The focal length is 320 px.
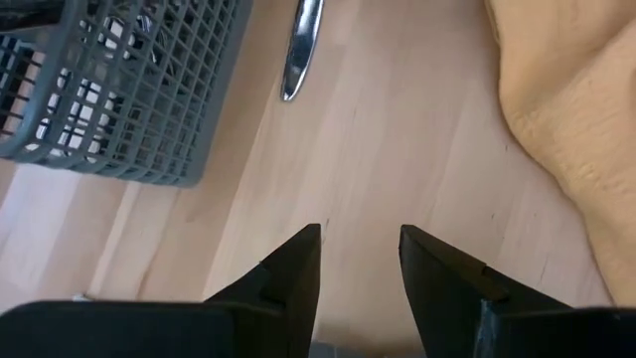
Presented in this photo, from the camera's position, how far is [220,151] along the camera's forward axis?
0.25m

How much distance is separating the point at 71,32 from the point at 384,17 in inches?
7.87

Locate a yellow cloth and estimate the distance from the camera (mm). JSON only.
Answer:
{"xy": [566, 119], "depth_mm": 193}

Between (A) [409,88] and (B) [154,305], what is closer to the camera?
(B) [154,305]

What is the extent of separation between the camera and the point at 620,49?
186 millimetres

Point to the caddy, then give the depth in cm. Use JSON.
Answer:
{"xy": [120, 90], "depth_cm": 16.4}

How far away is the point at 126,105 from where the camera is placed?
170 mm

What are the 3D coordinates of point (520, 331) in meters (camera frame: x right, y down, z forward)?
(0.029, 0.022, 0.047)

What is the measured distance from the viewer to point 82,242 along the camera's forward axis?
0.864 ft

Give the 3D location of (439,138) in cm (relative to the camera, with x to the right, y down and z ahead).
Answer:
(8.3, -3.0, 22.5)

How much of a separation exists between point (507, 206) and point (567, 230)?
1.49 inches

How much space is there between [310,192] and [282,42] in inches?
4.89

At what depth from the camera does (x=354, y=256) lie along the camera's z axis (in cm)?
22.4

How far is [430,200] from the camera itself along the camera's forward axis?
220mm

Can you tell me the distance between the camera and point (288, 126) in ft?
0.81

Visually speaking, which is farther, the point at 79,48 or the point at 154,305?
the point at 79,48

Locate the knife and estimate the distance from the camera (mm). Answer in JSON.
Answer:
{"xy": [300, 48], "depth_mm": 251}

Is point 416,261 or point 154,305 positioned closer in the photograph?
point 154,305

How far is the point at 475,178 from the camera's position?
217 millimetres

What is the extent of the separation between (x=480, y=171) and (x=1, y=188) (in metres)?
0.40
